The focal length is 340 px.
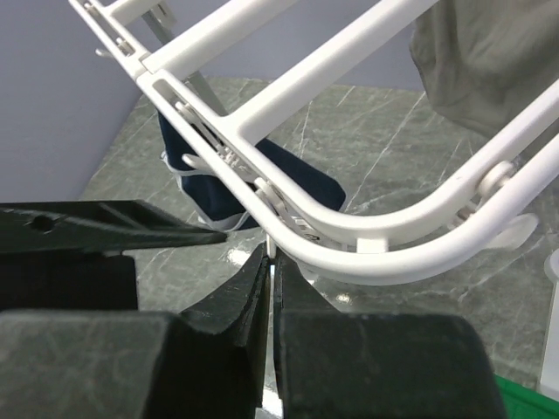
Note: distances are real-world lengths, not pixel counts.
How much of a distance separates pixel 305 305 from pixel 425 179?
587 millimetres

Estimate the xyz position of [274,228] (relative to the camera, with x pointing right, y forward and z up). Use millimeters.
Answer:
(-4, 123, -7)

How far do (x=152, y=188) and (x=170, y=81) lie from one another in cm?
69.9

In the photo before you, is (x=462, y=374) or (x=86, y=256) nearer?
(x=462, y=374)

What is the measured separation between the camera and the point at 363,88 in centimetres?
73.8

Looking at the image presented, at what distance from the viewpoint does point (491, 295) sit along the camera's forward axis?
504mm

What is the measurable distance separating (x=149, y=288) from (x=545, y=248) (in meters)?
0.711

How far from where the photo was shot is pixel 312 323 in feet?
0.109

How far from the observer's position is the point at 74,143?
2.906ft

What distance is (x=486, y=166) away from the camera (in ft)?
0.385

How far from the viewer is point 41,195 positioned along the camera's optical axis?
2.756 feet

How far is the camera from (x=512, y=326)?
47.9cm

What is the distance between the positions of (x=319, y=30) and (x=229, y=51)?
0.855ft

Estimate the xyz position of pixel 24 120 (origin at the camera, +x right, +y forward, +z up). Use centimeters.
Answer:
(-60.0, 77.7, 20.1)

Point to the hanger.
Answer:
(367, 249)

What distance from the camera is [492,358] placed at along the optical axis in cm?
47.2

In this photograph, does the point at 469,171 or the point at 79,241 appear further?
the point at 79,241

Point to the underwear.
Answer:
(297, 177)
